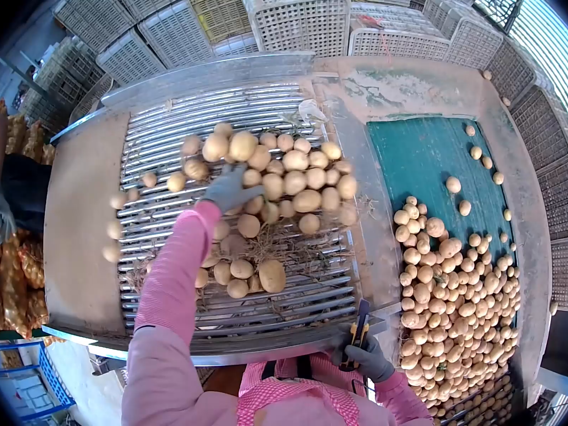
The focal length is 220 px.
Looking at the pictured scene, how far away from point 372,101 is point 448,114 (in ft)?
1.300

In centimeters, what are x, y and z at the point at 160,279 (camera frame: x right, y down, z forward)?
(-17.8, 9.4, 26.8)

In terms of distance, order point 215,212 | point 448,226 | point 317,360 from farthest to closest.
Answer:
point 448,226, point 317,360, point 215,212

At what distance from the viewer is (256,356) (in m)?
0.388

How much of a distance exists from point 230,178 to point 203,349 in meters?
0.398

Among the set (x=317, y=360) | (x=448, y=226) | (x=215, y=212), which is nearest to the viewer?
(x=215, y=212)

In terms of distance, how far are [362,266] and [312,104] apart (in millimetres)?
493

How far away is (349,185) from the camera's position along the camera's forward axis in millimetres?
521

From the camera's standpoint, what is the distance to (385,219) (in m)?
0.660

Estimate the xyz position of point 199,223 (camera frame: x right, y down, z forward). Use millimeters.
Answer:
(-150, 19, 368)

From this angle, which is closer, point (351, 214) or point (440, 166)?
point (351, 214)

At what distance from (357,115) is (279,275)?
650 millimetres

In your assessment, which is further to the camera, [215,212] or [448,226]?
[448,226]

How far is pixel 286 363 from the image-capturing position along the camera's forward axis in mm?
439

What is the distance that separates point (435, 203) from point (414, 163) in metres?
0.176

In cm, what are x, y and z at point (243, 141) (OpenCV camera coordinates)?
(-9.3, -16.2, 47.9)

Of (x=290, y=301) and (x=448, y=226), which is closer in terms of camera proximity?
(x=290, y=301)

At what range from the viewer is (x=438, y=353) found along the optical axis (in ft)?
1.693

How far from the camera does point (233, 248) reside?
1.581 feet

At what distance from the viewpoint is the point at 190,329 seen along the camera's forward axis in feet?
0.892

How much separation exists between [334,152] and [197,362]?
1.918 feet

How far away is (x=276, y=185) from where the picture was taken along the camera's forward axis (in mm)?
514

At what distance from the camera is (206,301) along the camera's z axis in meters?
0.481
